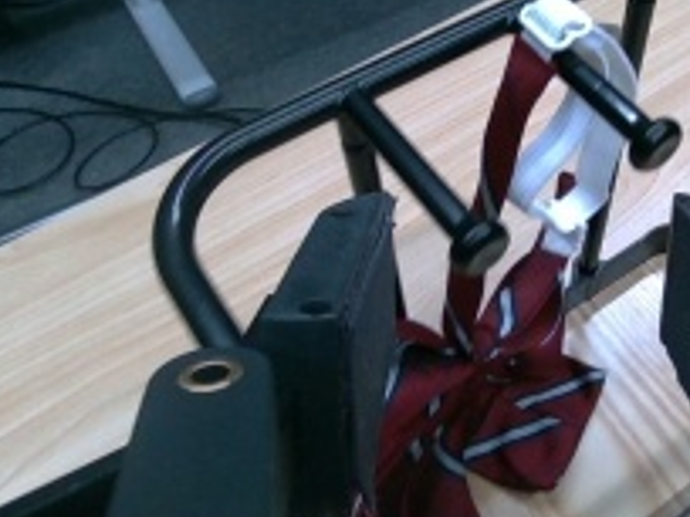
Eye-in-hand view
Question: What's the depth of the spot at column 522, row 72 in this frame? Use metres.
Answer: 0.158 metres.

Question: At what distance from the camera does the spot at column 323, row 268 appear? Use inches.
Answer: Close to 3.4 inches.

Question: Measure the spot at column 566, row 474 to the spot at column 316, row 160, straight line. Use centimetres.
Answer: It's about 21.4 centimetres.

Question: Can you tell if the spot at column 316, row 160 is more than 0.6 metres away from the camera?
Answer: no

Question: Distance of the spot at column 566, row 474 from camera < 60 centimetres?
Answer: yes

